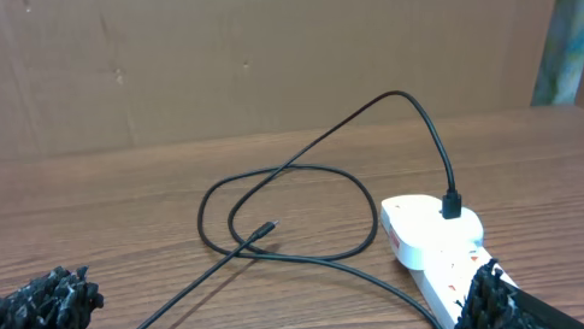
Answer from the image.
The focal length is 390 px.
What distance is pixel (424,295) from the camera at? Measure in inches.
Approximately 12.6 in

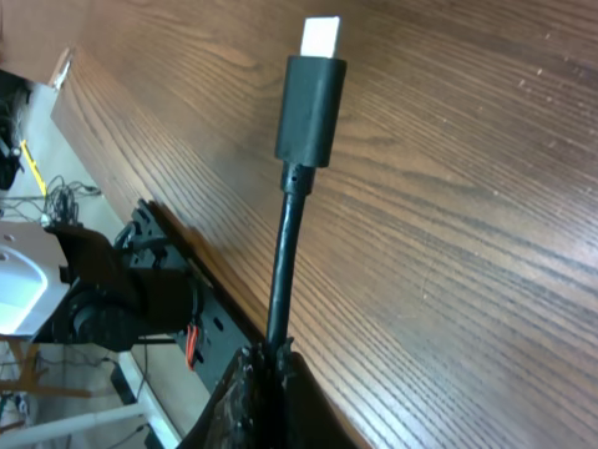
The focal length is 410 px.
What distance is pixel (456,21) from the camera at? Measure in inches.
Approximately 11.7 in

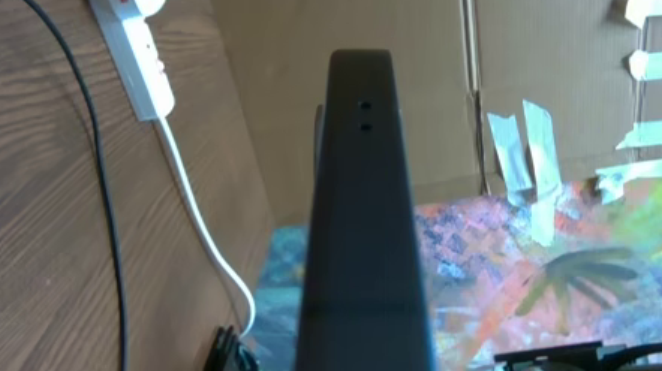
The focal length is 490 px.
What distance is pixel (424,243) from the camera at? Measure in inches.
Approximately 41.2 in

